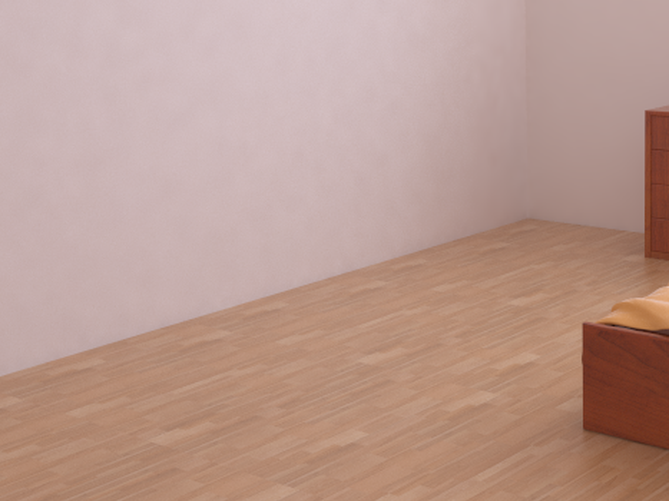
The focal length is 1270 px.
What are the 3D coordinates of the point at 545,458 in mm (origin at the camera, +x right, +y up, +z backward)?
(532, -527, -3196)

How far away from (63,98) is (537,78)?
2545 mm

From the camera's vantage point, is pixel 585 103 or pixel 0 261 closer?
pixel 0 261

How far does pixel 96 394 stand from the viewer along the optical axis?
390 cm

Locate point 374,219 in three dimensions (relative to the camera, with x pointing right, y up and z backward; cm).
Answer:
(17, 13, -530)

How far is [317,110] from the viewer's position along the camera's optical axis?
497cm

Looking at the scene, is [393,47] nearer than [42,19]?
No

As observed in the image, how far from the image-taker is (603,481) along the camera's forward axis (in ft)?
9.95

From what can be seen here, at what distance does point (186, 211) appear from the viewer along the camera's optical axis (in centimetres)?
457

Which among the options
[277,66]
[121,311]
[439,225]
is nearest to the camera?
[121,311]

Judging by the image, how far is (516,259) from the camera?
17.3 ft

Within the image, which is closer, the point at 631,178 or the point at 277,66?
the point at 277,66

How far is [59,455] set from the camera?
3.43 metres

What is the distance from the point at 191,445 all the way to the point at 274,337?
97 centimetres

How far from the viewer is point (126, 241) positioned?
4399mm

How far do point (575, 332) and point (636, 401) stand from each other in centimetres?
100

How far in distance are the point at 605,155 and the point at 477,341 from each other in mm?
1870

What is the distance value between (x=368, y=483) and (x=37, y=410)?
3.76 feet

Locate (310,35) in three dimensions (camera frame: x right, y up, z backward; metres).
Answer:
(-0.09, 0.83, -4.89)

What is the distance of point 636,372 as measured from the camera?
3215 mm

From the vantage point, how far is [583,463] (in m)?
3.15

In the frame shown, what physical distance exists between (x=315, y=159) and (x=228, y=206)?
1.54 ft

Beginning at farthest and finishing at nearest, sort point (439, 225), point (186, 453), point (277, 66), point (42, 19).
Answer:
point (439, 225) > point (277, 66) > point (42, 19) > point (186, 453)
